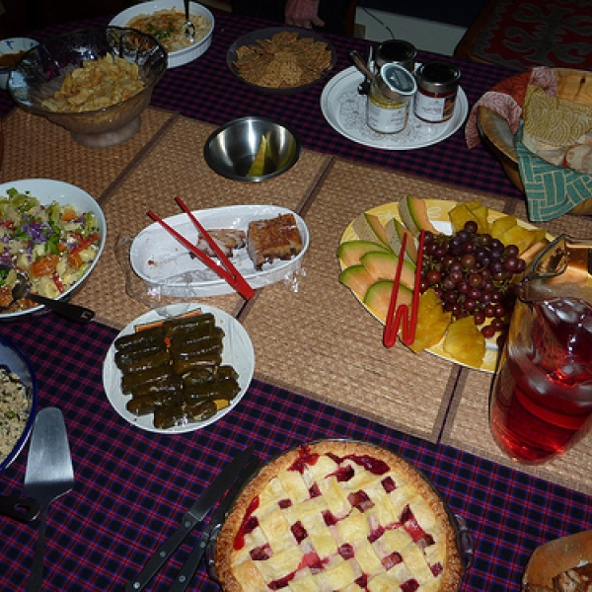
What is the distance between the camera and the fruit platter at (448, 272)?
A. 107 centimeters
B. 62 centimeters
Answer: A. 107 centimeters
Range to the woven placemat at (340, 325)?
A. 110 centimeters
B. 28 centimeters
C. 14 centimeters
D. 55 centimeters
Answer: A. 110 centimeters
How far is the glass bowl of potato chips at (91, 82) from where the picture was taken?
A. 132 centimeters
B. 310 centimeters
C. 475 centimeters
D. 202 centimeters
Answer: A. 132 centimeters
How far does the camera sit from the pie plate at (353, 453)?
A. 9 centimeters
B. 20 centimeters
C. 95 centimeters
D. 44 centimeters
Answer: C. 95 centimeters
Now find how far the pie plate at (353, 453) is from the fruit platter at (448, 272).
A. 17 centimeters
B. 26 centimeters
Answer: B. 26 centimeters
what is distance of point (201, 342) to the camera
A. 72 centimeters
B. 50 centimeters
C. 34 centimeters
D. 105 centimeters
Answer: D. 105 centimeters
